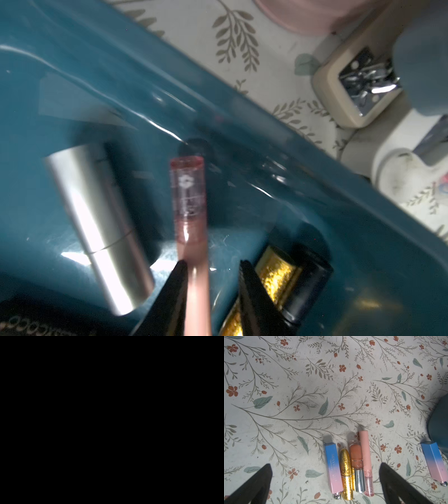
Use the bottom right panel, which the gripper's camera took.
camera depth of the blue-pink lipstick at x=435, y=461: 21.7 cm.
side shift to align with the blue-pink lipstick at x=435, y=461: 22.2 cm to the right.
